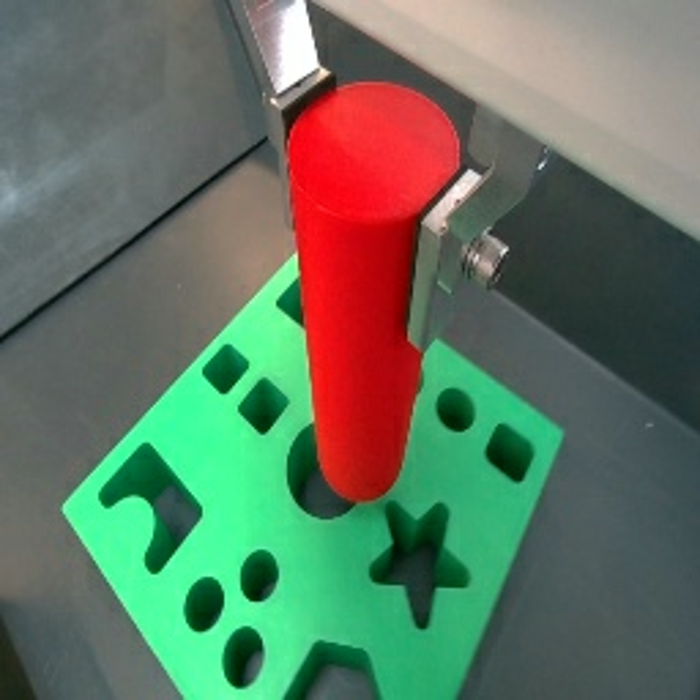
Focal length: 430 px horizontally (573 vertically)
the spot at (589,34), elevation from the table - 0.268 m
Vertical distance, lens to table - 0.296 m
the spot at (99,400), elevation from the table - 0.000 m
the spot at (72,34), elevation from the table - 0.109 m
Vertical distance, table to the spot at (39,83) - 0.094 m
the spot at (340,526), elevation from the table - 0.049 m
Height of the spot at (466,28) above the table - 0.264 m
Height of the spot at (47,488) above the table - 0.000 m
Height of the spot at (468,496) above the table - 0.049 m
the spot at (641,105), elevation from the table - 0.264 m
